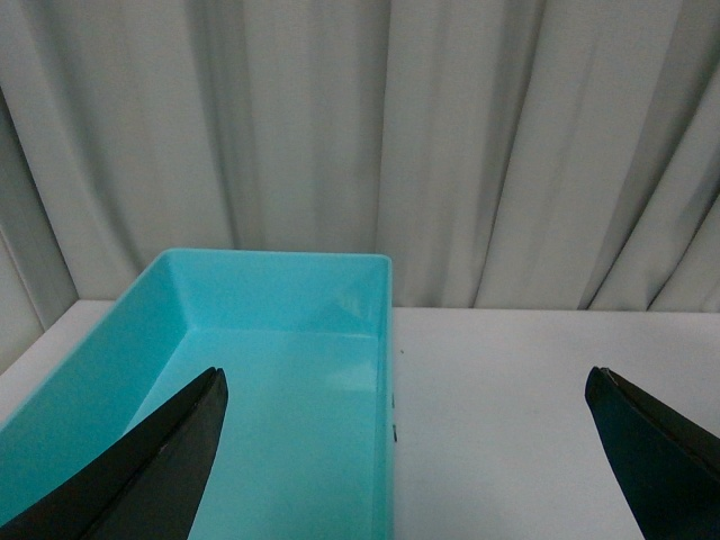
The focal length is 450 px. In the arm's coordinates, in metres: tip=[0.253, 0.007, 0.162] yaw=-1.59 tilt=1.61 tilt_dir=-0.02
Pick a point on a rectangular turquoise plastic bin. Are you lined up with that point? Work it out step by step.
Rectangular turquoise plastic bin: pixel (296, 325)
Going straight down, the gripper lands: below the image
Gap right in the image ≈ -0.075 m
Gap up in the image ≈ 0.348 m
Image right, in the arm's axes = (cos(yaw), sin(yaw)) = (cos(-1.59), sin(-1.59)) = (-0.019, -1.000)
Image up, in the arm's axes = (-sin(yaw), cos(yaw)) = (1.000, -0.019)
Move = gap right × image right + gap up × image up = -0.075 × (-0.019, -1.000) + 0.348 × (1.000, -0.019) = (0.349, 0.068) m
Goal = tip + move = (0.253, 0.007) + (0.349, 0.068) = (0.602, 0.075) m
Length of the move = √(0.349² + 0.068²) = 0.356 m
Lined up (within 0.02 m)? 0.356 ≥ 0.02, so no
